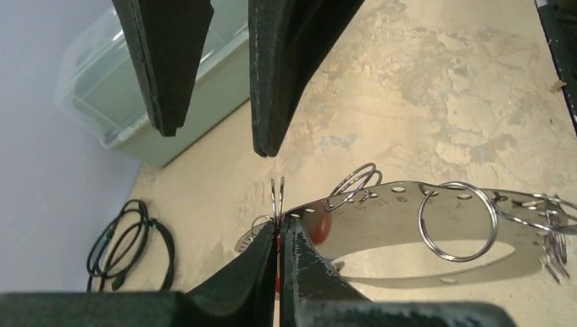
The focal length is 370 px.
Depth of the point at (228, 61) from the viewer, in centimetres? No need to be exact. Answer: Around 58cm.
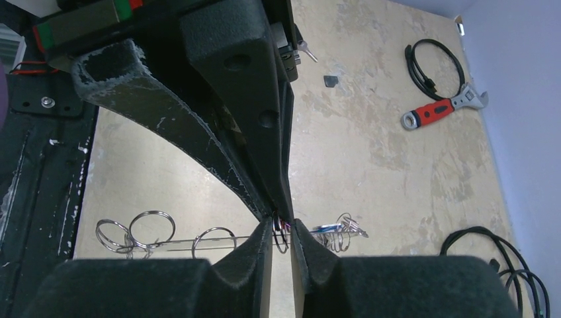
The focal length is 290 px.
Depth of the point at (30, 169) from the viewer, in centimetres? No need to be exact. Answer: Around 32cm.
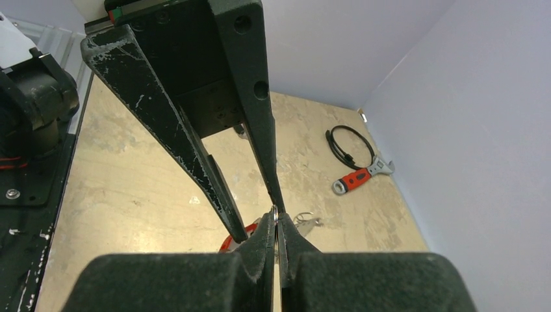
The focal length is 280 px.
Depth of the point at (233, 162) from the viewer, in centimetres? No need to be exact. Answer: Around 56cm.
